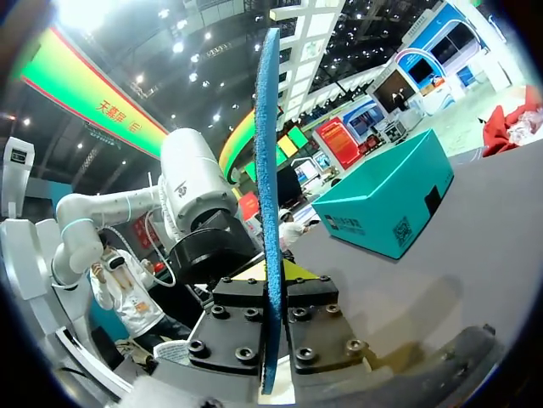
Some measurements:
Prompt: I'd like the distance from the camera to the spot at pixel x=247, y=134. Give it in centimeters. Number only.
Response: 739.5

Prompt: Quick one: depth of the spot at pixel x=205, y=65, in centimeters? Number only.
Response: 435.1

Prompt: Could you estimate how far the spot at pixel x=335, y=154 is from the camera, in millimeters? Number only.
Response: 7410

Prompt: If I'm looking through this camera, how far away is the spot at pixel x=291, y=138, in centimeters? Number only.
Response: 805.6

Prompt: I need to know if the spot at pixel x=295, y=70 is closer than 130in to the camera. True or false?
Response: false

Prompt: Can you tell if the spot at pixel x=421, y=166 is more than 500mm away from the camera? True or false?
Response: false

